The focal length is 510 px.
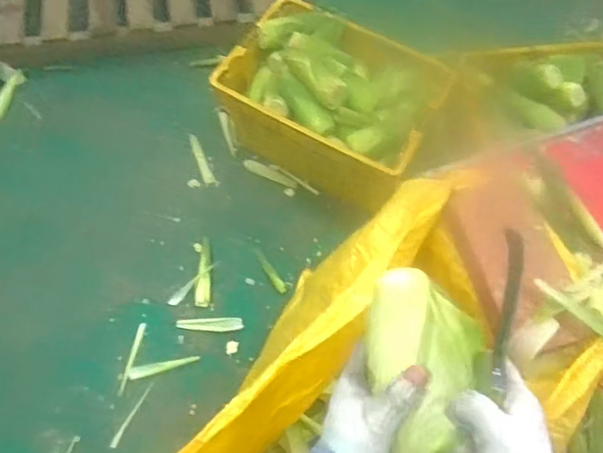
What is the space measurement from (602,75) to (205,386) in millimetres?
1304

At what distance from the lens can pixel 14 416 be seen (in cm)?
142.3

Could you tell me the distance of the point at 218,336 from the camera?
141.2 centimetres

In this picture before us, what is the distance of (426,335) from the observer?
390 millimetres

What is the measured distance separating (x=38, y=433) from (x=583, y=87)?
5.456ft

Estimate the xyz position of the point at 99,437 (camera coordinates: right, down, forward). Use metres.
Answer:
(-0.496, 0.522, 1.325)

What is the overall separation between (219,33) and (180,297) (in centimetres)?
88.7

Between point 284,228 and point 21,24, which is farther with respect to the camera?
point 21,24

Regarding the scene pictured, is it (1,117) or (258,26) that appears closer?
(258,26)

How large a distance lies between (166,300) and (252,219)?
1.086 ft

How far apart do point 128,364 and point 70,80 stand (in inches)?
37.54

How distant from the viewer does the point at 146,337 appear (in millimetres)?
1401

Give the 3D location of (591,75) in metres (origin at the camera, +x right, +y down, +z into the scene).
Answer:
(0.747, -0.388, 1.261)

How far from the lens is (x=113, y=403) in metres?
1.339

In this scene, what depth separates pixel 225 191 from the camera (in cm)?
156.5

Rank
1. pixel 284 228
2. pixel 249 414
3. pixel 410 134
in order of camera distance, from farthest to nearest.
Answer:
pixel 284 228 > pixel 410 134 > pixel 249 414

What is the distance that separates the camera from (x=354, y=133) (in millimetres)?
1330

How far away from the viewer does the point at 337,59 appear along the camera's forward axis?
1355mm

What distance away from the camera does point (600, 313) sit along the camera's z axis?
578 millimetres

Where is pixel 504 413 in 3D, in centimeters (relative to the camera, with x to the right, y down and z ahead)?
(14.9, 13.7, 36.4)

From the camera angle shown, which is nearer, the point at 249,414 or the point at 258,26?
the point at 249,414

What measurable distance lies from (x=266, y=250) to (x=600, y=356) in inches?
41.06

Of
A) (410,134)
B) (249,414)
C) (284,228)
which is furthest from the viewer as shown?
(284,228)
